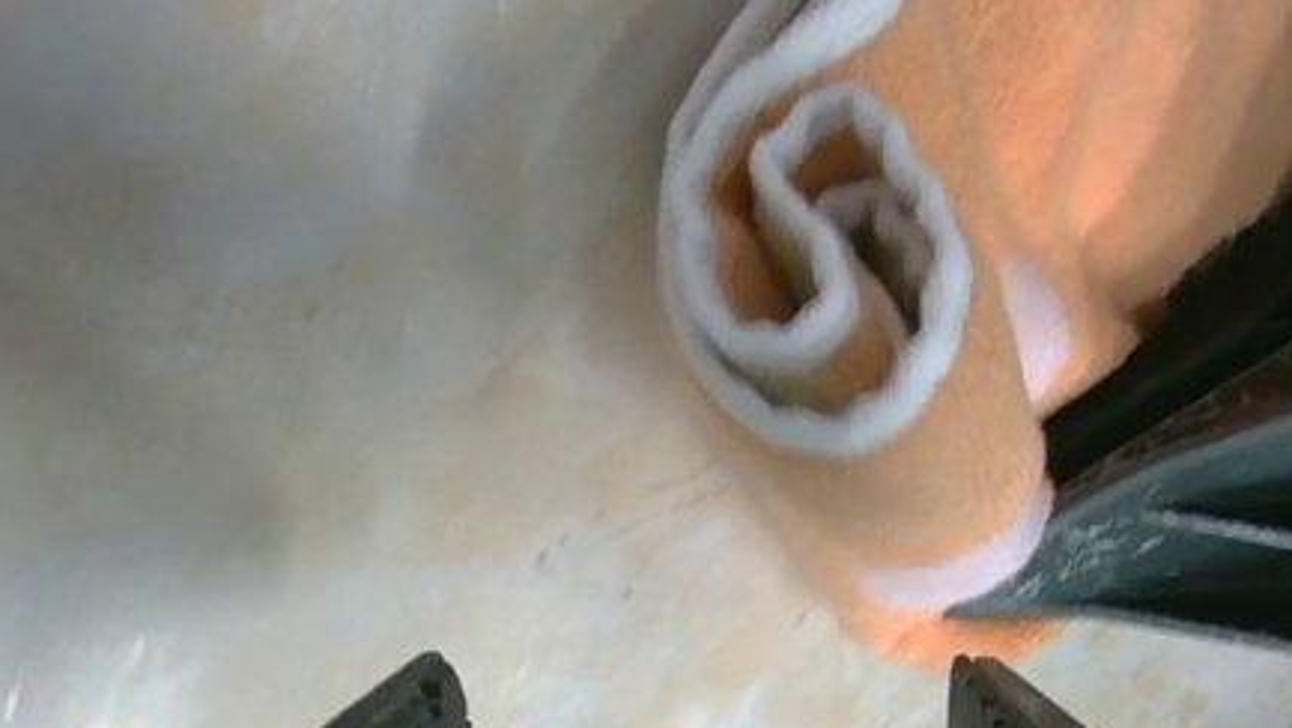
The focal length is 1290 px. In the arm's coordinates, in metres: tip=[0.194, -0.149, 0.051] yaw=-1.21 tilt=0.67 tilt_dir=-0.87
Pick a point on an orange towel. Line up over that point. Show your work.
Orange towel: at (1066, 31)
Where the gripper would land: (513, 506)
Error right in the image ~ 0.080 m
Error up in the image ~ 0.054 m
Image right, in the arm's axes = (cos(yaw), sin(yaw)) = (cos(-1.21), sin(-1.21)) = (0.353, -0.936)
Image up, in the arm's axes = (-sin(yaw), cos(yaw)) = (0.936, 0.353)
Move = error right * image right + error up * image up = 0.080 * (0.353, -0.936) + 0.054 * (0.936, 0.353) = (0.079, -0.056) m
Goal = tip + move = (0.194, -0.149) + (0.079, -0.056) = (0.273, -0.205) m
Distance to move = sqrt(0.079**2 + (-0.056)**2) = 0.097 m
Already lined up (within 0.02 m)? 0.097 >= 0.02, so no
